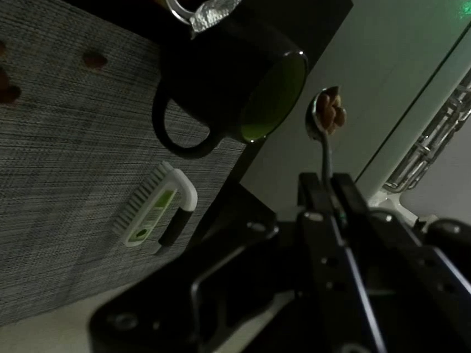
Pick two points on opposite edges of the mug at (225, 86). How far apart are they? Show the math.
True span: about 13.8 cm
Edge pixels: (152, 122), (301, 50)
Span in pixels = sqrt((301 - 152)^2 + (122 - 50)^2) = 165 px
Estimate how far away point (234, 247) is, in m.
0.108
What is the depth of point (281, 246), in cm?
12.2
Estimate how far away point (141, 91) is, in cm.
36.5
